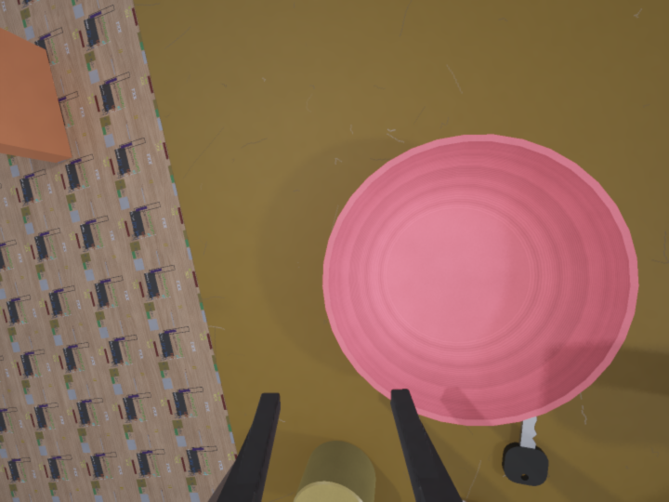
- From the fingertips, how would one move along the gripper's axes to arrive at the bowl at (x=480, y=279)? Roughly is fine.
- Head 8 cm right, 3 cm up and 6 cm forward.
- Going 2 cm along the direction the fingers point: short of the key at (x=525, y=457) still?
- yes
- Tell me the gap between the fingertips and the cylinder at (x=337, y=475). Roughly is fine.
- About 9 cm.
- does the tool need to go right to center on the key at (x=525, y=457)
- yes
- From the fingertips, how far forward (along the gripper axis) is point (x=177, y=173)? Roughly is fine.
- It's 11 cm.
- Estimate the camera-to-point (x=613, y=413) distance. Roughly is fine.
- I'd say 17 cm.
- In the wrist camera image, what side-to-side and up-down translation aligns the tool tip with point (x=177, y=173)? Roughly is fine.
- Move 10 cm left and 8 cm up to align with point (x=177, y=173).
